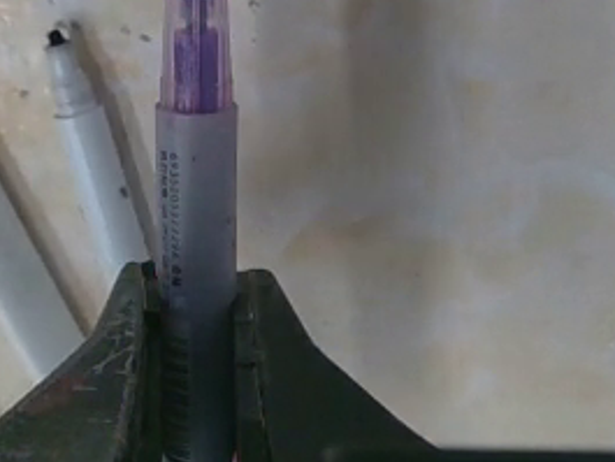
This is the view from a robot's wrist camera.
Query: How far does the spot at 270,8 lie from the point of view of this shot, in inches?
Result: 5.8
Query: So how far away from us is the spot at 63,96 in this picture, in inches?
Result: 6.1
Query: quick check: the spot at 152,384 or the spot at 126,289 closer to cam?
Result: spot at 152,384
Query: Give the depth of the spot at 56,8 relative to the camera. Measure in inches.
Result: 6.0
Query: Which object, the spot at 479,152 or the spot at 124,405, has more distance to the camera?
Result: spot at 479,152
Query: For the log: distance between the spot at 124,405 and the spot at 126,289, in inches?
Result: 1.7
